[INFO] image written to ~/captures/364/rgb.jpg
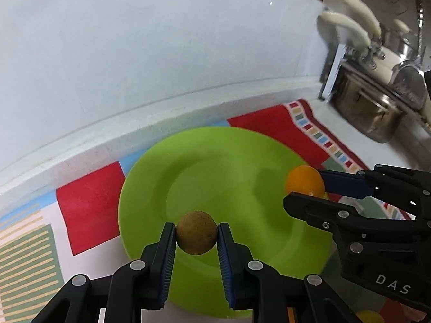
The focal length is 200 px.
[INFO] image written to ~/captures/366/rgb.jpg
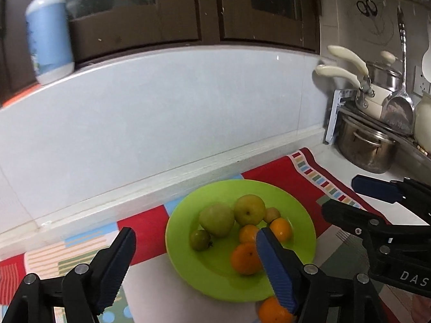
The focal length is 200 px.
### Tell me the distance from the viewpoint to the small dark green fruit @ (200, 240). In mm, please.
251

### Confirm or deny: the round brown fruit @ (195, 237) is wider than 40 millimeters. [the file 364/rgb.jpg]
No

